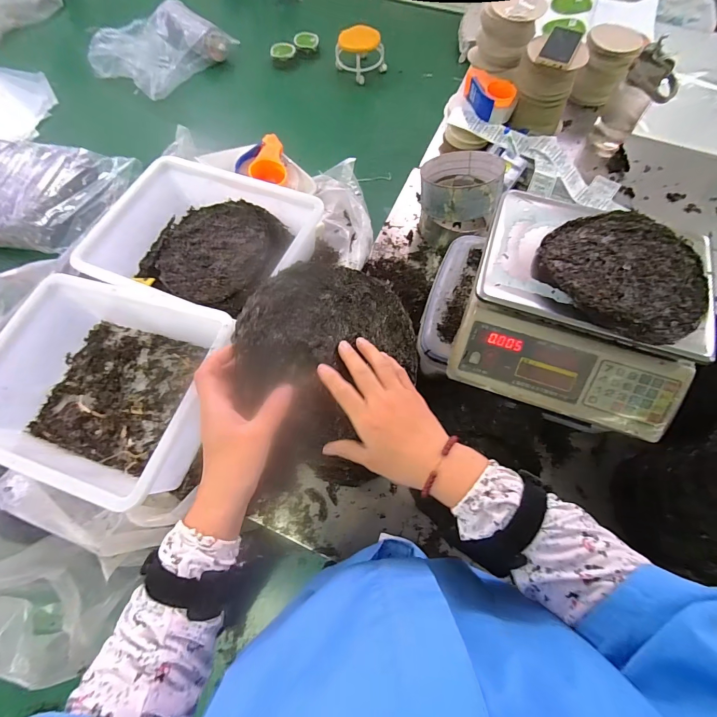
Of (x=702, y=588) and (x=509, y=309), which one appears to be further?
(x=509, y=309)

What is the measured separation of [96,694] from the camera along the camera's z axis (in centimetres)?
24.6

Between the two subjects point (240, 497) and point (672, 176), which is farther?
point (672, 176)

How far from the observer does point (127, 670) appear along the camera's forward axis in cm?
25.3

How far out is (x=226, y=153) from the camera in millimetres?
819

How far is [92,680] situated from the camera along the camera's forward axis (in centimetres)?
25.4

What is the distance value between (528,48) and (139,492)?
52.45 inches

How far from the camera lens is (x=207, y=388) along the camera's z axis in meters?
0.319

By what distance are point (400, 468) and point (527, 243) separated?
0.438 metres

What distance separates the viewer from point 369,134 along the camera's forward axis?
84.78 inches

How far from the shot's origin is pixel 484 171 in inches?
35.13

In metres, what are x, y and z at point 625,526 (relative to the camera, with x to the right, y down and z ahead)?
(0.497, 0.313, 0.664)

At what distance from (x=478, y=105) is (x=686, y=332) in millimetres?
862

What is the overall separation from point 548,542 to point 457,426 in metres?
0.430

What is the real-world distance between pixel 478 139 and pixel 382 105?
1.599 metres

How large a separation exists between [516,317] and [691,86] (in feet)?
4.771

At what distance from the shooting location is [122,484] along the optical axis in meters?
0.481

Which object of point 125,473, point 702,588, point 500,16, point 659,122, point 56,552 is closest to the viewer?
point 702,588

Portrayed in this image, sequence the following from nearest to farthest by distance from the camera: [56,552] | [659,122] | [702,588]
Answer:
[702,588] < [56,552] < [659,122]

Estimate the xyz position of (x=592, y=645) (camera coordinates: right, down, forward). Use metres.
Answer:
(0.167, 0.205, 0.256)

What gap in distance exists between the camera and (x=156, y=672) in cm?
25.6

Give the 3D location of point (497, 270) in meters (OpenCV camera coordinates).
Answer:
(0.213, -0.136, 0.548)

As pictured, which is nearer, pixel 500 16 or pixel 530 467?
pixel 530 467
